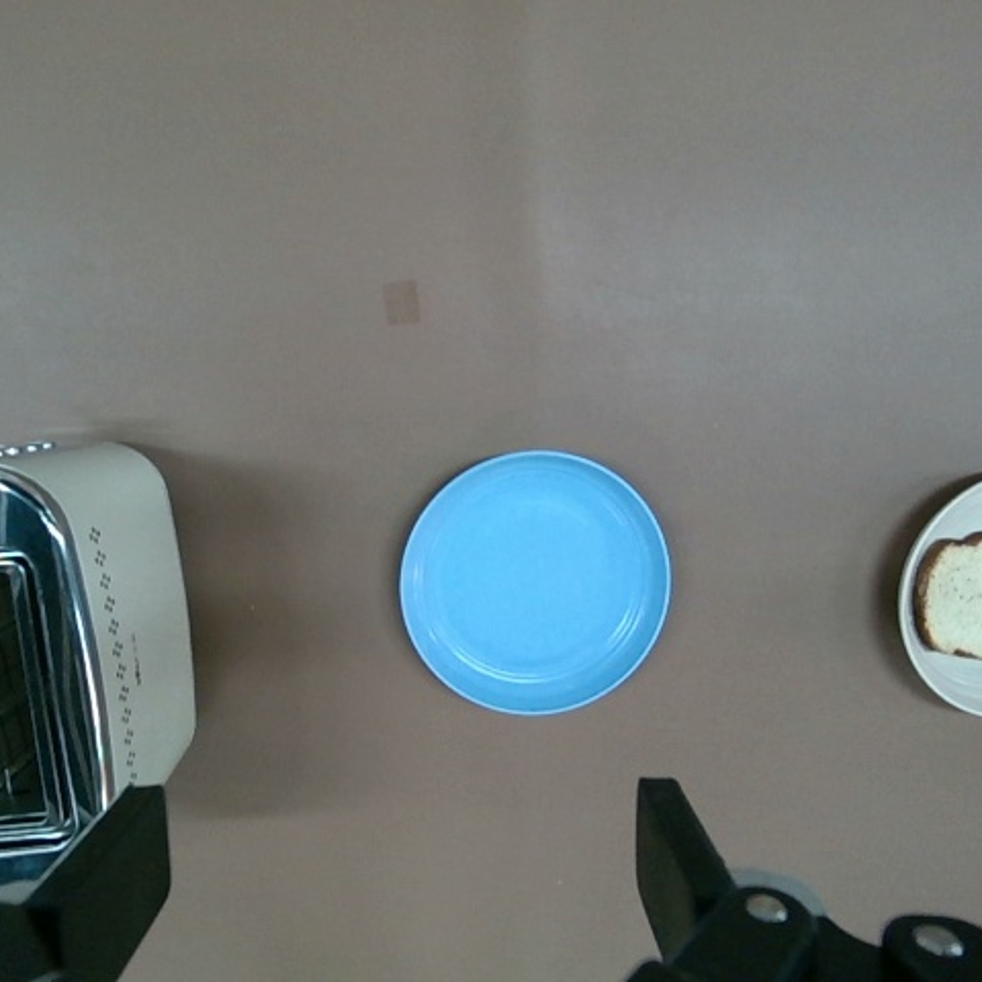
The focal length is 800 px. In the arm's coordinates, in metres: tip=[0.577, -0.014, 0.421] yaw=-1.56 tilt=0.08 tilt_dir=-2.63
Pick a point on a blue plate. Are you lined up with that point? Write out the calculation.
Blue plate: pixel (537, 563)
Where the gripper would land: (422, 491)
Offset right in the image ≈ 0.084 m
Offset up in the image ≈ -0.055 m
Image right, in the arm's axes = (cos(yaw), sin(yaw)) = (cos(-1.56), sin(-1.56)) = (0.011, -1.000)
Image up, in the arm's axes = (-sin(yaw), cos(yaw)) = (1.000, 0.011)
Move = offset right × image right + offset up × image up = 0.084 × (0.011, -1.000) + (-0.055) × (1.000, 0.011) = (-0.054, -0.085) m
Goal = tip + move = (0.577, -0.014) + (-0.054, -0.085) = (0.523, -0.099) m
Distance to move = √((-0.054)² + (-0.085)²) = 0.101 m
Lined up (within 0.02 m)? 0.101 ≥ 0.02, so no
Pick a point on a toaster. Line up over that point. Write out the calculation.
Toaster: pixel (27, 557)
Where the gripper would land: (422, 491)
Offset right in the image ≈ -0.199 m
Offset up in the image ≈ -0.002 m
Image right, in the arm's axes = (cos(yaw), sin(yaw)) = (cos(-1.56), sin(-1.56)) = (0.011, -1.000)
Image up, in the arm's axes = (-sin(yaw), cos(yaw)) = (1.000, 0.011)
Move = offset right × image right + offset up × image up = -0.199 × (0.011, -1.000) + (-0.002) × (1.000, 0.011) = (-0.004, 0.199) m
Goal = tip + move = (0.577, -0.014) + (-0.004, 0.199) = (0.573, 0.185) m
Distance to move = √((-0.004)² + 0.199²) = 0.199 m
Already lined up (within 0.02 m)? 0.199 ≥ 0.02, so no
